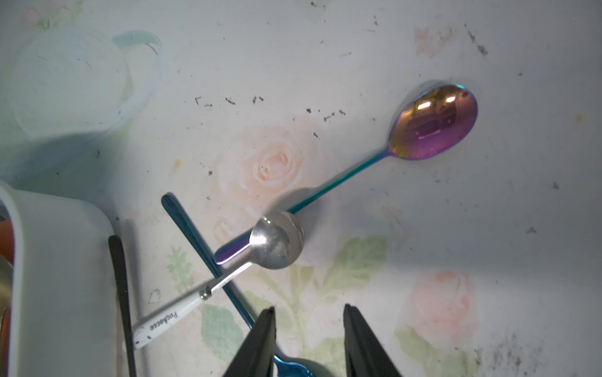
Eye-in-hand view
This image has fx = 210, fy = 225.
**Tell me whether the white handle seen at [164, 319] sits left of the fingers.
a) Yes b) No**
a

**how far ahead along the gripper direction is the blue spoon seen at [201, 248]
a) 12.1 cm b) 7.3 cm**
b

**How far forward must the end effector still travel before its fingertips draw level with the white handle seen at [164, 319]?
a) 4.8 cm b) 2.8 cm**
a

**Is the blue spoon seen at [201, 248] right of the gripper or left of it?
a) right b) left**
b

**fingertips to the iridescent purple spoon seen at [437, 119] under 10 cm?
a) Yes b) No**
b

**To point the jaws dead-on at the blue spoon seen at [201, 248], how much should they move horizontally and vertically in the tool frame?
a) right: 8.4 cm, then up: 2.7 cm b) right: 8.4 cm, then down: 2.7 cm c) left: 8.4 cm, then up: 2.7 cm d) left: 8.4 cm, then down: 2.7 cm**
d

